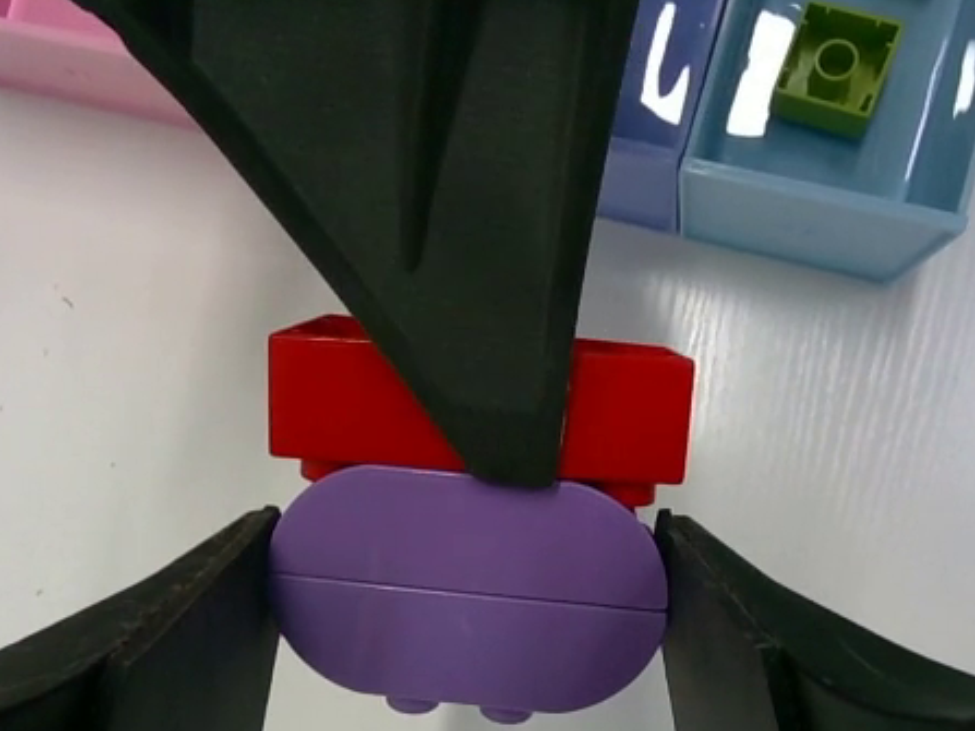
In this gripper camera view, is the green brick at (836, 66) too wide to fit between fingers that open to 1.6 cm? Yes or no? -> yes
The purple lego at (424, 588) doesn't move. Which direction in the frame, up or down, does the green brick at (836, 66) have to travel to reach it? -> down
which direction does the green brick at (836, 66) need to be dragged to reach the purple lego at (424, 588), right or left? -> left
hey, quick one: if someone slid the purple lego at (424, 588) over to the green brick at (836, 66), would it be getting closer to the camera or farther from it? -> farther
